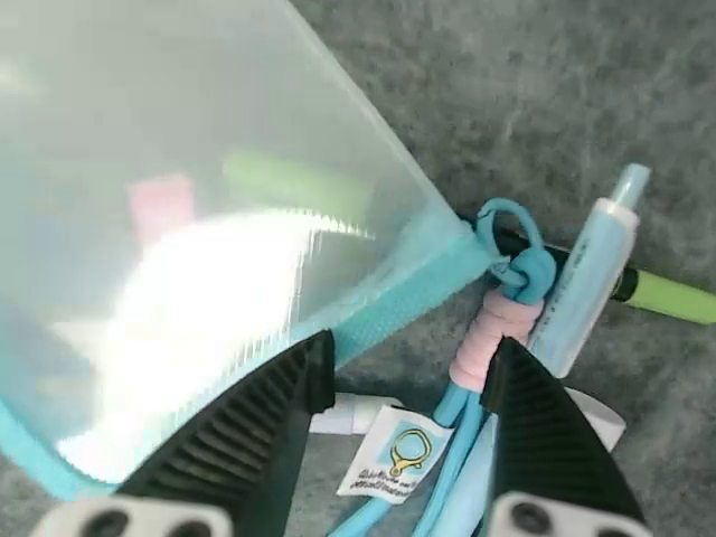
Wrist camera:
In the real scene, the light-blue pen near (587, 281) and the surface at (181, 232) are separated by 113 millimetres, point to point.
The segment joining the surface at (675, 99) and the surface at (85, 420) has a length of 192 millimetres.
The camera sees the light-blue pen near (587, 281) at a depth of 130 millimetres.
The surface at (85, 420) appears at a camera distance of 154 millimetres.
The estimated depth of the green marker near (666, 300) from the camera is 140 millimetres.
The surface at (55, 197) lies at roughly 151 millimetres from the camera.
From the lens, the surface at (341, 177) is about 143 millimetres away.
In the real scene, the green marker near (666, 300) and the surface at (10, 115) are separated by 195 millimetres, point to point.
